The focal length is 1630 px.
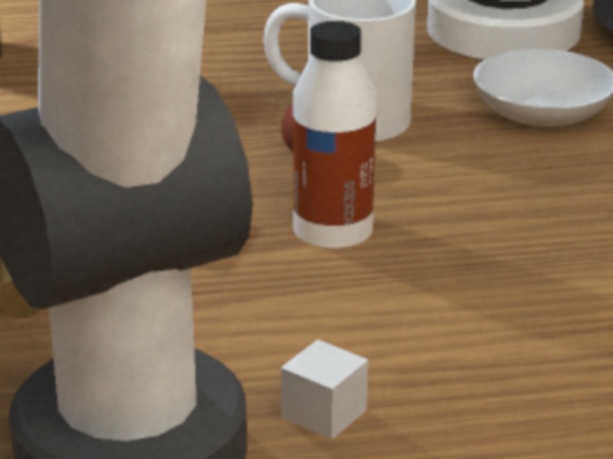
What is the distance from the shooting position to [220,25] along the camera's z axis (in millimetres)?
1293

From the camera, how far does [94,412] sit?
0.758 m

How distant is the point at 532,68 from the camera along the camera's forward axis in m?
1.184

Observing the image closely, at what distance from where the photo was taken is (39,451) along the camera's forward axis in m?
0.758

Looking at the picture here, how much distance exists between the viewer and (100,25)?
63.7 centimetres

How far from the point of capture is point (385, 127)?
1.113 metres

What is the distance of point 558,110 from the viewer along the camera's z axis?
3.609 ft

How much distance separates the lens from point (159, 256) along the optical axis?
28.06 inches
